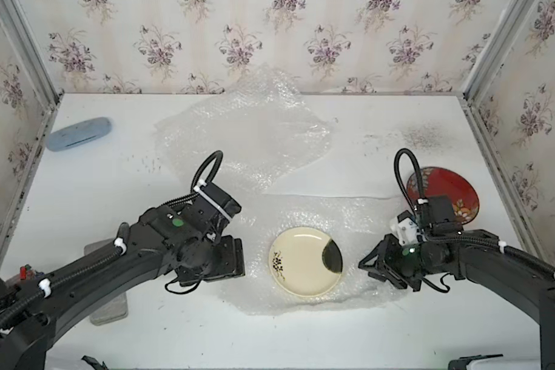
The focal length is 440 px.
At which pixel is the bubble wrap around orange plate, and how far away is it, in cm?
(261, 122), 114.5 cm
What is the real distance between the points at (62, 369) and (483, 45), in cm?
116.9
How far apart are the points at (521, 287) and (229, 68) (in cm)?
85.7
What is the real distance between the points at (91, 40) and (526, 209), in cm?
114.6
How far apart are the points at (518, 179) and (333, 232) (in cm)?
51.3
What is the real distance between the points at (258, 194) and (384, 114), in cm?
43.9
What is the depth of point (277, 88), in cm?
117.7
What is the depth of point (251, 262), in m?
0.90
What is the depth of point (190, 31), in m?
1.11
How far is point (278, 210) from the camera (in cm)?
97.4
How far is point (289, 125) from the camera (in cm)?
112.4
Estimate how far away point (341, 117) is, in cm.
117.9
